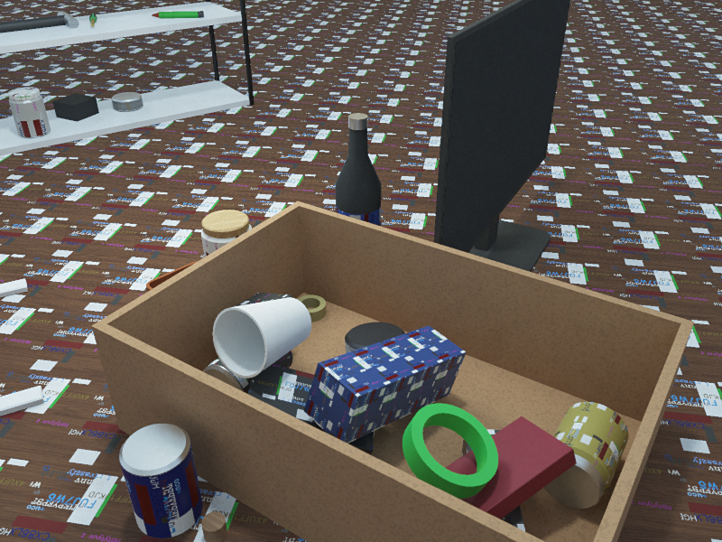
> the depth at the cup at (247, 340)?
approximately 859 mm
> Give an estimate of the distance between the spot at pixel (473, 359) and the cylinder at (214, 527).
approximately 449 mm
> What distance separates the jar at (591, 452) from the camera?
approximately 740 mm
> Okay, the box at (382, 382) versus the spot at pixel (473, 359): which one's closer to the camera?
the box at (382, 382)
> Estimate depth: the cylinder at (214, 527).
approximately 723 mm
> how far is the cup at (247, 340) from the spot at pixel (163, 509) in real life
approximately 233 mm
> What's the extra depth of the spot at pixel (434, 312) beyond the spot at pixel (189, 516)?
approximately 263 mm
